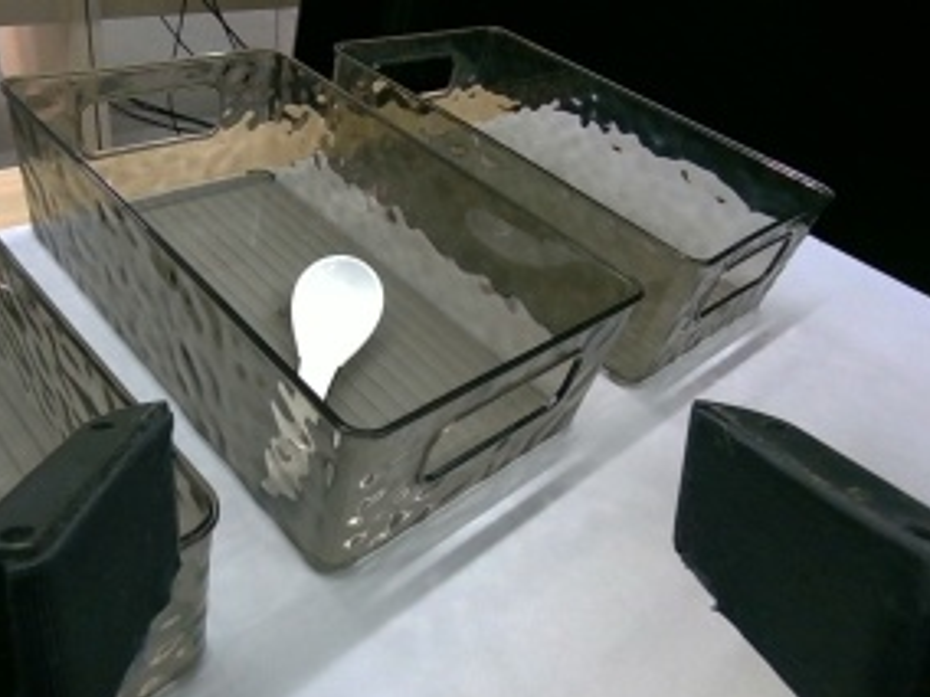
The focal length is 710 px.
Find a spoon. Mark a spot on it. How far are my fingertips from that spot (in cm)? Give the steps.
Where the fingertips would meet: pixel (438, 433), depth ≈ 11.2 cm
Spoon: pixel (335, 296), depth ≈ 33.6 cm
Ahead = object depth − fingertip depth = 33.6 − 11.2 = 22.4 cm
Right of the fingertips ≈ -2.7 cm
Down from the fingertips ≈ -5.2 cm
Total distance = √(ahead² + right² + down²) = √(22.4² + (-2.7)² + (-5.2)²) = 23.2 cm
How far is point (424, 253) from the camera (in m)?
0.368
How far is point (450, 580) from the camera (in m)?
0.258
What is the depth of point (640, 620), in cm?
26.0
